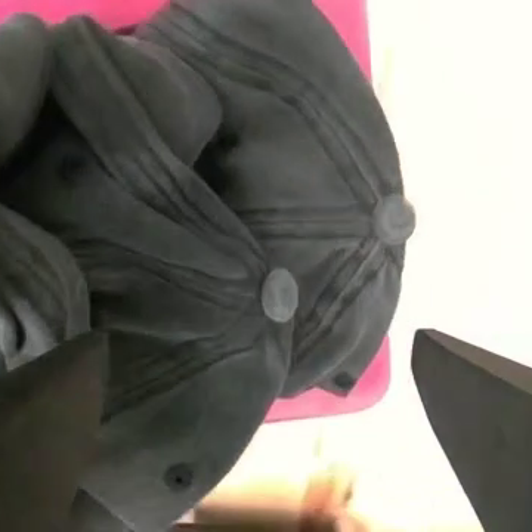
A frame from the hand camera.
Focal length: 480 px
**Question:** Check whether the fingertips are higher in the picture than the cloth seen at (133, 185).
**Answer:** No

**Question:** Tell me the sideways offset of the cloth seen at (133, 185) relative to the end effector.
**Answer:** Left by 3.5 cm

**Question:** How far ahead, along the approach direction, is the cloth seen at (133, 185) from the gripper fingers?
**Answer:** Roughly 3.8 cm

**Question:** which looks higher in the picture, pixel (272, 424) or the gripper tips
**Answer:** The gripper tips

